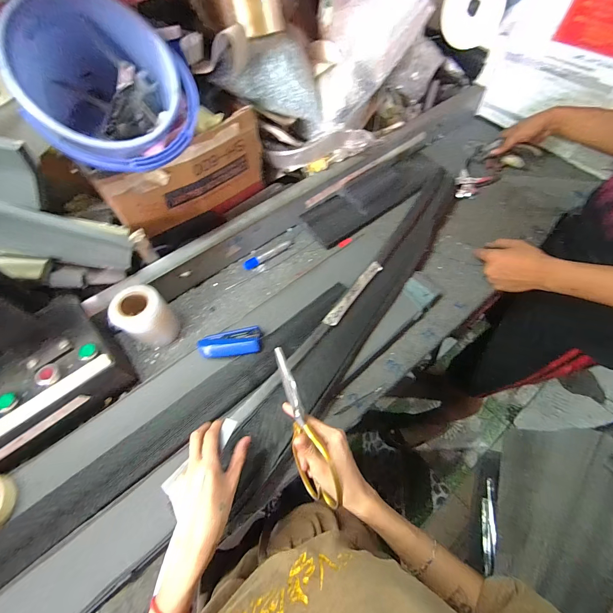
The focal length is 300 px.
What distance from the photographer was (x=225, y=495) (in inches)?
14.09

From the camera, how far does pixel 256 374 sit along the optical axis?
524mm

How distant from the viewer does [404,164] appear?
0.800 m

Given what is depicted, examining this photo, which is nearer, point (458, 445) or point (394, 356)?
point (394, 356)

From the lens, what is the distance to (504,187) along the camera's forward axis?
0.793m

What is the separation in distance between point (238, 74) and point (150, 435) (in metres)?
0.648

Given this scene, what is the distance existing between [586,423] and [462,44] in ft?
5.769

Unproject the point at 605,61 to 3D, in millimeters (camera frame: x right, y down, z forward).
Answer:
(719, -588, 717)

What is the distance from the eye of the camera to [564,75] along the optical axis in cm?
79.0

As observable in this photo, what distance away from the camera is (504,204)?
2.562ft

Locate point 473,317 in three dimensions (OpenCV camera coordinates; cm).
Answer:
(78.5, 5.2, 139.7)

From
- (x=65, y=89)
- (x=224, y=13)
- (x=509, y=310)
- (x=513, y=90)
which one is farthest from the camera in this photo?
(x=513, y=90)

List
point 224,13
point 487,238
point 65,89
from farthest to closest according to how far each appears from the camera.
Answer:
point 487,238, point 224,13, point 65,89

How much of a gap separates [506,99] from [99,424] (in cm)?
133.9

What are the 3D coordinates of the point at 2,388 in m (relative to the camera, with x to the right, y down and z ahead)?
(-0.481, 0.129, 0.471)

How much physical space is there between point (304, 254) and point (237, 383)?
334 mm

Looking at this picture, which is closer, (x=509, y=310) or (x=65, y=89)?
(x=65, y=89)

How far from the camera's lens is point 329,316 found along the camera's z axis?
0.532m

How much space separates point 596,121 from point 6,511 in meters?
1.346

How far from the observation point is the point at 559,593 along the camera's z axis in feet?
2.247

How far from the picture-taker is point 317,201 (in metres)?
0.735

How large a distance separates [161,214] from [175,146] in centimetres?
17.1
